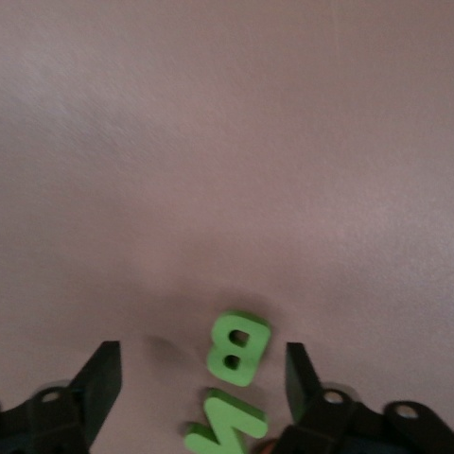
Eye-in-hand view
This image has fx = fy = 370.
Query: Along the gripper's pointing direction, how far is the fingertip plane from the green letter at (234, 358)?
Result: 0.2 in
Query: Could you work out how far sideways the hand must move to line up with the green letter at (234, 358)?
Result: right 0.6 in
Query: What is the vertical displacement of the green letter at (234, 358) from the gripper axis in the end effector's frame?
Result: up 0.1 in
